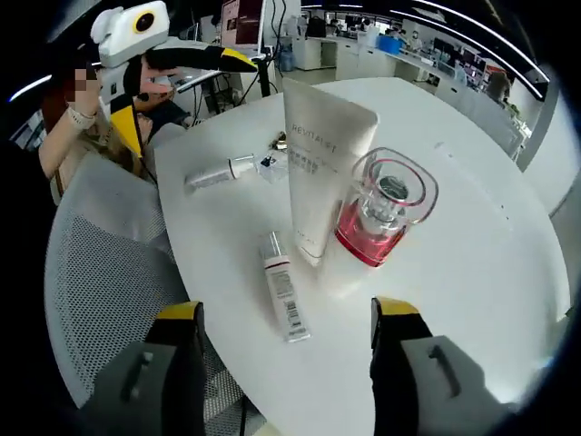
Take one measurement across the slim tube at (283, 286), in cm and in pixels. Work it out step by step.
Physical span ~ 2.4 cm
Endpoints: (269, 290), (292, 284)
Span in pixels = sqrt((292 - 269)**2 + (290 - 284)**2) = 24 px
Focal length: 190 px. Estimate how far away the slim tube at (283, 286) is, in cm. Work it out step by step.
Depth = focal length * physical span / span in pixels = 190 * 2.4 / 24 = 19.0 cm
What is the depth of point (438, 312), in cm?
16.8
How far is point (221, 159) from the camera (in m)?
0.34
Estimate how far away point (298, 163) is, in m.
0.12
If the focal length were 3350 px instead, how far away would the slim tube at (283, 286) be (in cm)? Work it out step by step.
Depth = focal length * physical span / span in pixels = 3350 * 2.4 / 24 = 335.0 cm
